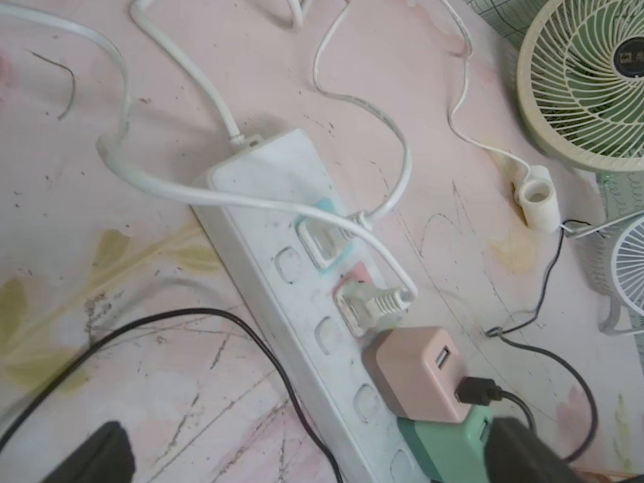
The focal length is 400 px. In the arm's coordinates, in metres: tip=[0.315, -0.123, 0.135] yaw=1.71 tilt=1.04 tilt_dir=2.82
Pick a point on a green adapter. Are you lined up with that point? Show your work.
Green adapter: pixel (447, 449)
Where the gripper would land if it went straight down: (153, 425)
Error right in the image ≈ 0.137 m
Error up in the image ≈ -0.012 m
Image right, in the arm's axes = (cos(yaw), sin(yaw)) = (cos(1.71), sin(1.71)) = (-0.139, 0.990)
Image up, in the arm's axes = (-sin(yaw), cos(yaw)) = (-0.990, -0.139)
Move = error right · image right + error up · image up = 0.137 · (-0.139, 0.990) + (-0.012) · (-0.990, -0.139) = (-0.007, 0.137) m
Target = tip + move = (0.315, -0.123) + (-0.007, 0.137) = (0.308, 0.014) m
Length of the move = √((-0.007)² + 0.137²) = 0.137 m
Lined up (within 0.02 m)? 0.137 ≥ 0.02, so no
